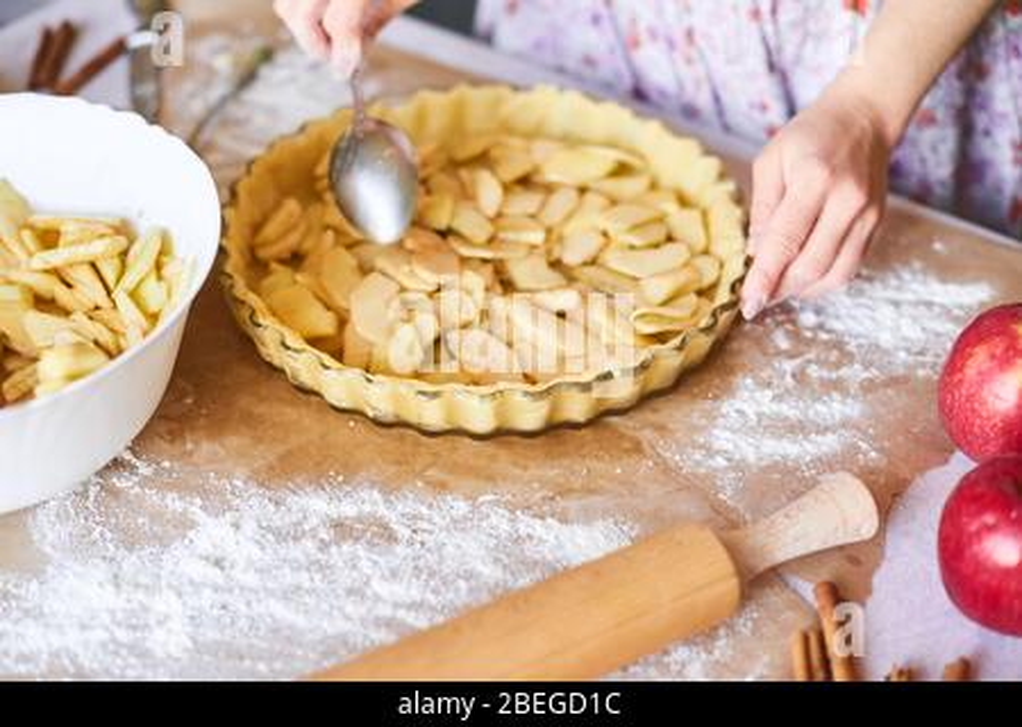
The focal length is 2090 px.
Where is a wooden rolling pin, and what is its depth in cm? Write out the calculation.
Location: (621, 603)
Edges: (316, 680), (875, 512)
Apparent span = √((875 - 316)² + (680 - 512)²) = 584 px
Physical span ≈ 25.2 cm
Distance from the camera = focal length × physical span / apparent span = 2090 × 25.2 / 584 = 90.2 cm
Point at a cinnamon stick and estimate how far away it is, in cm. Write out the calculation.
Location: (832, 632)
Edges: (823, 582), (845, 680)
Apparent span = √((845 - 823)² + (680 - 582)²) = 100 px
Physical span ≈ 4.5 cm
Distance from the camera = focal length × physical span / apparent span = 2090 × 4.5 / 100 = 94.0 cm
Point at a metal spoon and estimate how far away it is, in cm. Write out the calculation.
Location: (375, 176)
Edges: (355, 71), (389, 244)
Apparent span = √((389 - 355)² + (244 - 71)²) = 176 px
Physical span ≈ 9.3 cm
Distance from the camera = focal length × physical span / apparent span = 2090 × 9.3 / 176 = 110.4 cm
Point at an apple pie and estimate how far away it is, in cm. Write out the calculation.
Location: (493, 264)
Edges: (230, 282), (743, 246)
Apparent span = √((743 - 230)² + (282 - 246)²) = 514 px
Physical span ≈ 26.9 cm
Distance from the camera = focal length × physical span / apparent span = 2090 × 26.9 / 514 = 109.4 cm
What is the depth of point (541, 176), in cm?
116.1
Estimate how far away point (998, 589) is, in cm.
90.5
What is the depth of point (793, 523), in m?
0.948
